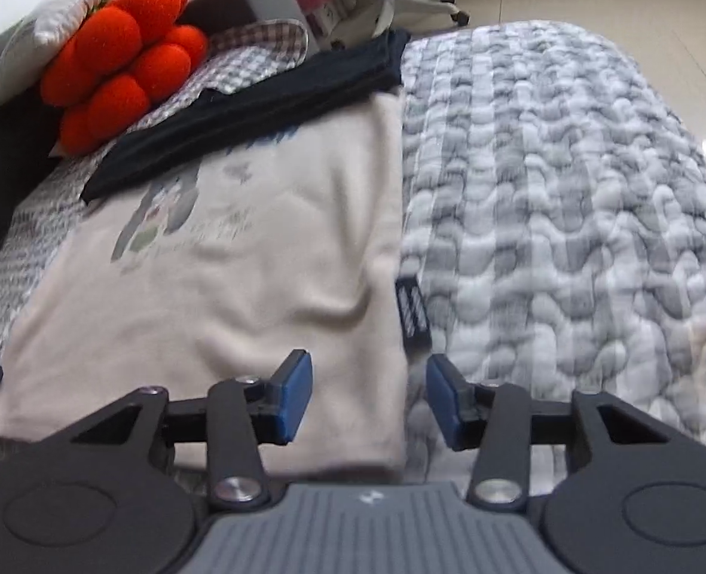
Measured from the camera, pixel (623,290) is seventeen centimetres away.
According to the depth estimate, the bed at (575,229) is nineteen centimetres from the camera.
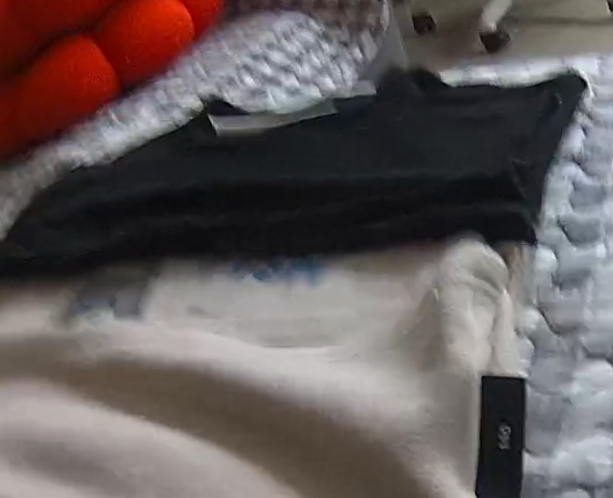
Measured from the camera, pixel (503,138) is thirty-one centimetres away.
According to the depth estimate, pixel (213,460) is twenty-two centimetres from the camera.
